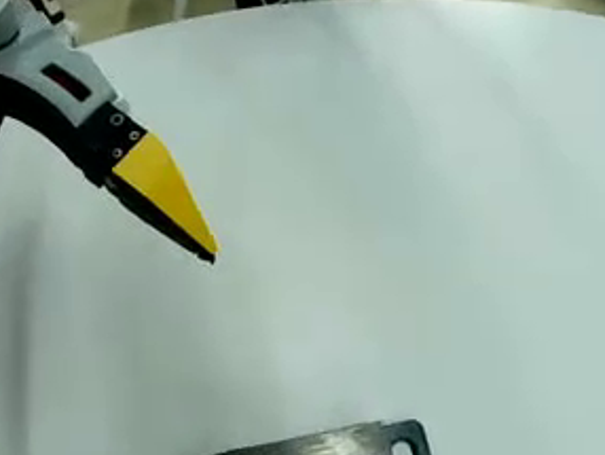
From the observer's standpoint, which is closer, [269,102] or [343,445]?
[343,445]

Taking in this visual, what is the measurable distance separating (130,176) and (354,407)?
170 millimetres

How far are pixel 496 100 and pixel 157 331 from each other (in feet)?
1.195

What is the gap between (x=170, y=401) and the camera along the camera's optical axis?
236 millimetres

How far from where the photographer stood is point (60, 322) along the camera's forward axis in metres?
0.266

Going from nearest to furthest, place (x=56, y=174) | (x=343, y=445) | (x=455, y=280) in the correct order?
(x=343, y=445) → (x=455, y=280) → (x=56, y=174)

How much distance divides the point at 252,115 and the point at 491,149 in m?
0.208

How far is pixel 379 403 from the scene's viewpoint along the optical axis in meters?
0.234

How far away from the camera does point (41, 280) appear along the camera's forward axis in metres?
0.287

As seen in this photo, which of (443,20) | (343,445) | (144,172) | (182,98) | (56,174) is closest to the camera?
(144,172)

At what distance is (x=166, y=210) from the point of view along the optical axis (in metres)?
0.150

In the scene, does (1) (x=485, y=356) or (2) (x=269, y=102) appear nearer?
(1) (x=485, y=356)

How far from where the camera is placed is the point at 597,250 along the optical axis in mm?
293

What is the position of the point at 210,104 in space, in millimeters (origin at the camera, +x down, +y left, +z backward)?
(-114, 82, -396)

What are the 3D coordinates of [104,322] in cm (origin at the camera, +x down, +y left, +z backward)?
(6.0, 12.8, -26.6)

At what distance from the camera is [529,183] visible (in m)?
0.333

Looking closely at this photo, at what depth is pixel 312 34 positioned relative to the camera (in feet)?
1.546

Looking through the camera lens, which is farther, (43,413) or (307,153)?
(307,153)

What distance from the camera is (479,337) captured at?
0.256 m

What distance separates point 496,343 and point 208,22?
46.7 centimetres

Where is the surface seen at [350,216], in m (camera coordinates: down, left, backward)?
(-0.008, -0.033, -0.314)

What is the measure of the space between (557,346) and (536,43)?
0.407 meters

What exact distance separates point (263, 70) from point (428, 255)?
0.250 meters
